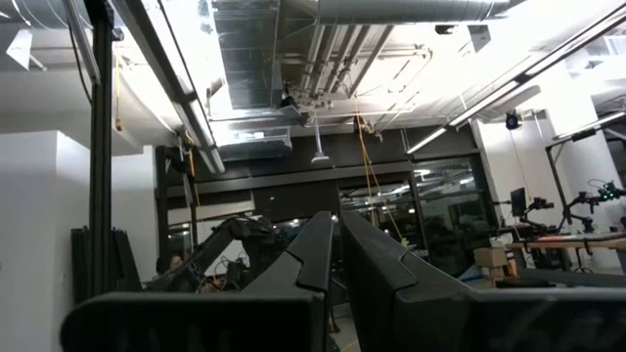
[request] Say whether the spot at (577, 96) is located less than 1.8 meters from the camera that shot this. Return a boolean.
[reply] False
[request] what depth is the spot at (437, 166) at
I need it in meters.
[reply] 5.387 meters.
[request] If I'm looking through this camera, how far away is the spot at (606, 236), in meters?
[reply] 2.778 meters.
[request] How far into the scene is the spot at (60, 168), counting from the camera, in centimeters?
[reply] 343.4 centimeters.
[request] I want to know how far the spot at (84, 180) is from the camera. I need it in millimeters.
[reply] 3717 millimeters.
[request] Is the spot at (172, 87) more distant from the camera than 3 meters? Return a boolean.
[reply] False
